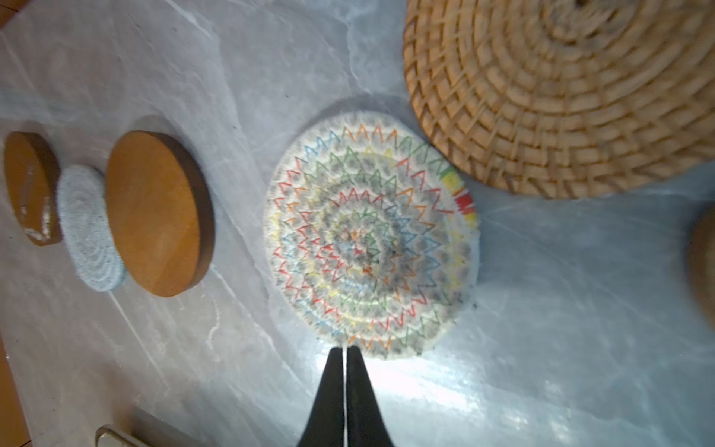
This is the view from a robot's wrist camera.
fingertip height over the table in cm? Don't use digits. Three centimetres.
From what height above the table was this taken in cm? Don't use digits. Eleven centimetres.
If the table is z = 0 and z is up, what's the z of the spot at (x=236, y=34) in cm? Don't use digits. Zero centimetres.
